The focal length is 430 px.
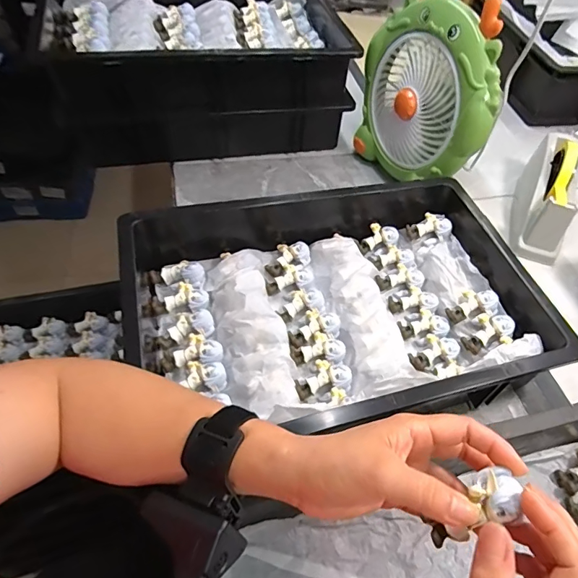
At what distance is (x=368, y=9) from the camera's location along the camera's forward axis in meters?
1.217

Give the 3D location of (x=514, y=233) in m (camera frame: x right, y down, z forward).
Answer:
(0.347, -0.084, 0.629)

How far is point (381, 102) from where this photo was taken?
0.697 m

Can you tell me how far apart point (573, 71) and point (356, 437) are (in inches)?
33.73

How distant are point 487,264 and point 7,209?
2.121 meters

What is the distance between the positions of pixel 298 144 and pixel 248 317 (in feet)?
1.306

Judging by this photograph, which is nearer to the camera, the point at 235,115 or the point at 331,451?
the point at 331,451

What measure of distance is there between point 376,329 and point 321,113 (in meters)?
0.401

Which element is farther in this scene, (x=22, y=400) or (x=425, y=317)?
(x=425, y=317)

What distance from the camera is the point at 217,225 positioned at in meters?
0.593

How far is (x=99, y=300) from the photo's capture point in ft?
2.673

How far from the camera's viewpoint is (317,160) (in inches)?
29.96

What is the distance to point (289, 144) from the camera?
2.506ft

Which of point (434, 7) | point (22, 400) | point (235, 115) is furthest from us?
point (235, 115)

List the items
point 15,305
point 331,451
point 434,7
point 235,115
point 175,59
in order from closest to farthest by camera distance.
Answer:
point 331,451, point 434,7, point 175,59, point 235,115, point 15,305

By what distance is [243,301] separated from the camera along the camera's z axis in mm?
491

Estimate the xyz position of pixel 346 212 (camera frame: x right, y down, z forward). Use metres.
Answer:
(0.085, -0.110, 0.622)

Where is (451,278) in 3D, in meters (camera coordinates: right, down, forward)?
(0.208, -0.013, 0.531)

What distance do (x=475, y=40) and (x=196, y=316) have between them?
1.538ft

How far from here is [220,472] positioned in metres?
0.268

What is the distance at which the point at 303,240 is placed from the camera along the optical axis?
575 millimetres

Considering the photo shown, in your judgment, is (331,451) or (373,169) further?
(373,169)

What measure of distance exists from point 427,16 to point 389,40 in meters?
0.081
